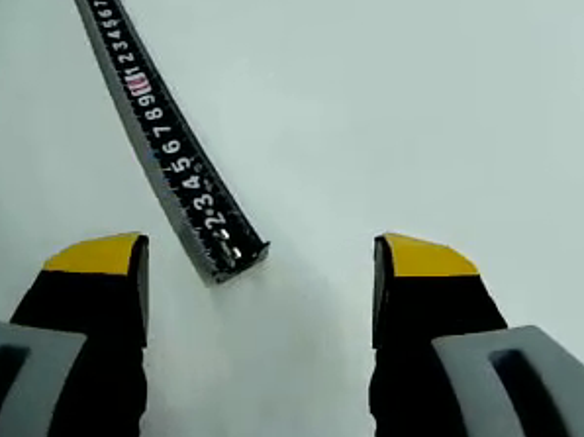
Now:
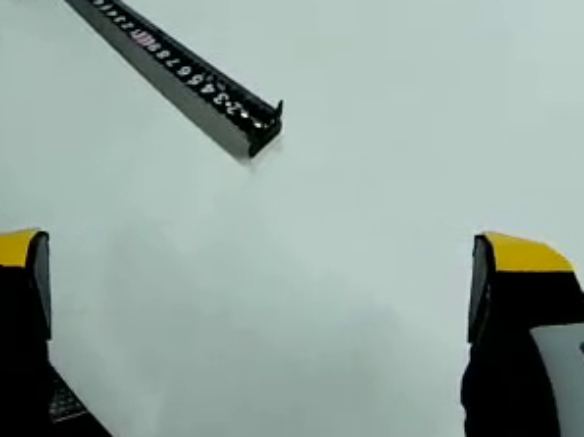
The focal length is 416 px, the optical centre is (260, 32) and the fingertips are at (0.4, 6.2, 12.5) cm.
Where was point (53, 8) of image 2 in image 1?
[61, 2]
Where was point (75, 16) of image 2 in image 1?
[78, 19]
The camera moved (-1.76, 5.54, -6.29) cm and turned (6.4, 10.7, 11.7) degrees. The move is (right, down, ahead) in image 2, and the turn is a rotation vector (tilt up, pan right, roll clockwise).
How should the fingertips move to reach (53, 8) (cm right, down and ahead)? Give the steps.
Match in image 1: (61, 2)
Lens distortion: noticeable, but triangulation still works here
With the camera's turn undone = (61, 2) rotated by (-6.4, -10.7, -11.7) degrees = (-43, 102)
Parallax in x = -43 − 53 = -96 px
Pixels from centre = -43 − 260 = -303 px
Depth = (focal length × move right − pixels from centre × move ahead) ÷ parallax = (416 × (-1.76) − (-303) × (-6.29)) ÷ (-96) = (-732.16 − 1905.87) ÷ (-96) = -2638.03 ÷ (-96) = 27.5 cm
Right of the camera ≈ -15.0 cm
Down from the camera ≈ -1.7 cm
From the fingertips = (right, down, depth) − fingertips = (-15.0, -1.7, 27.5) − (0.4, 6.2, 12.5) = (-15.4, -7.9, 15.0) cm
Between the fingers? no
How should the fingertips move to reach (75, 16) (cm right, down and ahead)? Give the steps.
Match in image 1: (78, 19)
Lens distortion: noticeable, but triangulation still works here
With the camera's turn undone = (78, 19) rotated by (-6.4, -10.7, -11.7) degrees = (-19, 117)
Parallax in y = 117 − 16 = 101 px
Pixels from centre = 117 − 32 = 85 px
Depth = (focal length × move down − pixels from centre × move ahead) ÷ parallax = (416 × 5.54 − 85 × (-6.29)) ÷ 101 = (2304.64 − (-534.65)) ÷ 101 = 2839.29 ÷ 101 = 28.1 cm
Right of the camera ≈ -13.4 cm
Down from the camera ≈ -1.2 cm
From the fingertips = (right, down, depth) − fingertips = (-13.4, -1.2, 28.1) − (0.4, 6.2, 12.5) = (-13.8, -7.4, 15.6) cm
Between the fingers? no
